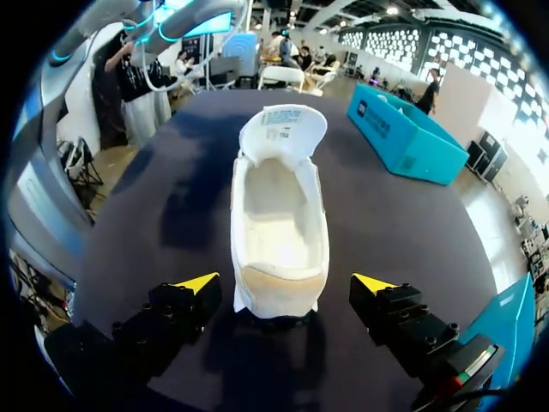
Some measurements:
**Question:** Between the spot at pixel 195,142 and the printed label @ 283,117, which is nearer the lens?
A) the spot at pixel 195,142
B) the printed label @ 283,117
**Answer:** B

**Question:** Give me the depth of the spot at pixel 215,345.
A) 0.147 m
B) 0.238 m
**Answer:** A

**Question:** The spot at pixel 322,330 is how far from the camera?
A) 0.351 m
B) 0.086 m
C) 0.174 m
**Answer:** C

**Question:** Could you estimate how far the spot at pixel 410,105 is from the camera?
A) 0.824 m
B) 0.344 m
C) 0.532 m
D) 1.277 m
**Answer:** C

